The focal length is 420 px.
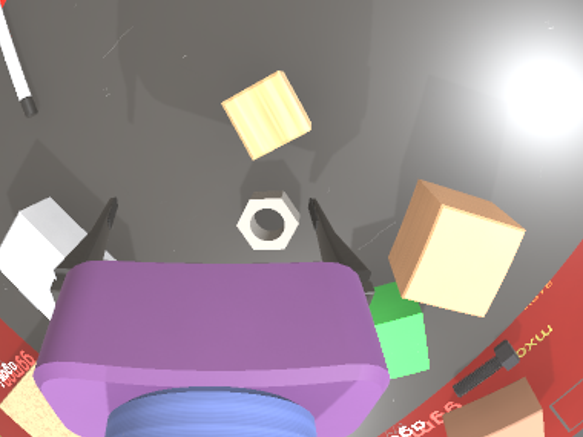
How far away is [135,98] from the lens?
195 millimetres

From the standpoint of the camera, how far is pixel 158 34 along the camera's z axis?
0.183 meters

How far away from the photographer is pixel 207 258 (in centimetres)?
22.1

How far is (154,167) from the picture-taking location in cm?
20.7

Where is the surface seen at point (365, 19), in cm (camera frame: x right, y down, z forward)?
(3.7, -9.0, 17.7)

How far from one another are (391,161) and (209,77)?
97 mm

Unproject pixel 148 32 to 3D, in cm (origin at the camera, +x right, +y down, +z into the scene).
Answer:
(-7.0, -9.1, 18.3)

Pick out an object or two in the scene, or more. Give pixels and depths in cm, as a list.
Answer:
- bolt (488, 368): 22.5 cm
- cube (267, 115): 16.7 cm
- pencil (6, 43): 18.0 cm
- nut (263, 235): 20.6 cm
- block (39, 250): 19.3 cm

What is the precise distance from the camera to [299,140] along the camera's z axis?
0.648ft

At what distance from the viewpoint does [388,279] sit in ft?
0.718

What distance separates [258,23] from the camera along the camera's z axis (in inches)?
7.08

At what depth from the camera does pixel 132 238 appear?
0.725 ft
